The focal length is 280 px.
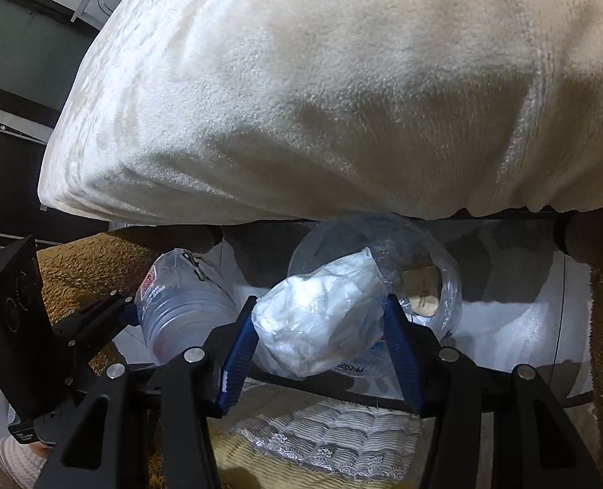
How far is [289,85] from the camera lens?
0.267 ft

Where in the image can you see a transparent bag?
(431, 278)

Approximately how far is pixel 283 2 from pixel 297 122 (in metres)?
0.046

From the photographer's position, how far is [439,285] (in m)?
0.398

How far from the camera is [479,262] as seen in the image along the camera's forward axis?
406mm

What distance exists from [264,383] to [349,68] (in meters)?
0.488

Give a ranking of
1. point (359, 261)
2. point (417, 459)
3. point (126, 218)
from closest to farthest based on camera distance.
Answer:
point (359, 261), point (417, 459), point (126, 218)

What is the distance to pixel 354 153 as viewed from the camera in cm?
10.4

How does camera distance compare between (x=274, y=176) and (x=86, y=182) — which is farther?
(x=86, y=182)

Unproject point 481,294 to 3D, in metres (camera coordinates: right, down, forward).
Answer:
(0.309, 0.089, 0.400)

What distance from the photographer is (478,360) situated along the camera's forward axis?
388mm

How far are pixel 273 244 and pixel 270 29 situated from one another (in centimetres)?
56.7

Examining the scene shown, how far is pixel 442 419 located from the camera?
5.1 cm

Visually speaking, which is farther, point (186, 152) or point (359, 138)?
point (186, 152)

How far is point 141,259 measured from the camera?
1.372ft

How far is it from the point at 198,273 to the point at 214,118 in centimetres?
9.6

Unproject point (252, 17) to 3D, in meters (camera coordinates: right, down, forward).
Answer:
(-0.019, -0.082, 0.075)

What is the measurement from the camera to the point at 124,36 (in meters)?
0.184
